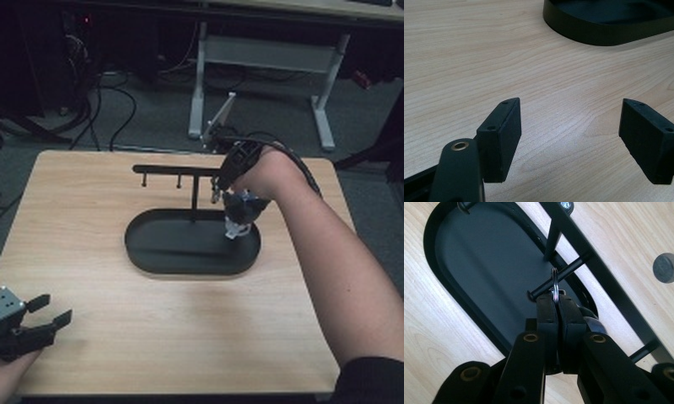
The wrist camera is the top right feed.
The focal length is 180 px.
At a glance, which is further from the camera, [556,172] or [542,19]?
[542,19]

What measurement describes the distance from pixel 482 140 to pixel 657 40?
1.017 feet

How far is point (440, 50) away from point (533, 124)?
0.462 ft

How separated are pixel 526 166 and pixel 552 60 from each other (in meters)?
0.130

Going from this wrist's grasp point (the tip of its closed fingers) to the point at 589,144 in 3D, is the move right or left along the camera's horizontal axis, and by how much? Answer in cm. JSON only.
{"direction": "right", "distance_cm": 2.3}

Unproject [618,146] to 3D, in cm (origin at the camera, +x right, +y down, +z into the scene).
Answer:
(6.7, 3.9, 14.8)

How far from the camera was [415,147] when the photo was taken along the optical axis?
13.8cm

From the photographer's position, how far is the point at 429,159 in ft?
0.438

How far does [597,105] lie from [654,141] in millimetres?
108

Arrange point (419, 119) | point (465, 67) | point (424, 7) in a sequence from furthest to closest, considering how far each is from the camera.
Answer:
point (424, 7)
point (465, 67)
point (419, 119)

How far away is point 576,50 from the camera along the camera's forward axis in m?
0.236

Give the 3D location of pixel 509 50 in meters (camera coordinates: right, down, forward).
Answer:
(-0.035, -0.061, 0.223)

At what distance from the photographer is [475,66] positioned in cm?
20.1

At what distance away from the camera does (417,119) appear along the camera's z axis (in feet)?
0.505

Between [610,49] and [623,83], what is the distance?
0.068 metres

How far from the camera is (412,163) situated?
13.1cm

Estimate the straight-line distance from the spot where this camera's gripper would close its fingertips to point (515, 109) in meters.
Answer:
0.035

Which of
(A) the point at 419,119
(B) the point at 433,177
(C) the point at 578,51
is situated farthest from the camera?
(C) the point at 578,51

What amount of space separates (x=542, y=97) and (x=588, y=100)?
0.046 meters

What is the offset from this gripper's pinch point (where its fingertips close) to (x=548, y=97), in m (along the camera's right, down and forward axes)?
(-0.009, -0.011, 0.067)

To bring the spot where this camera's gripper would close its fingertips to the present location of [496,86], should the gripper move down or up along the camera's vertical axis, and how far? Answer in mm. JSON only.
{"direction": "up", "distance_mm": 22}

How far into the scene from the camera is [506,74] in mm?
195

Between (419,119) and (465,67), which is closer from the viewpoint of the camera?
(419,119)

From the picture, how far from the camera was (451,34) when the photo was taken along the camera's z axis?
0.775 ft

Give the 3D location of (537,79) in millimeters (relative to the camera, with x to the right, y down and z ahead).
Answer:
(-1, -23, 194)

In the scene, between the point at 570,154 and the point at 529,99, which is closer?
the point at 570,154

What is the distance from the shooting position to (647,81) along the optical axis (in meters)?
0.206
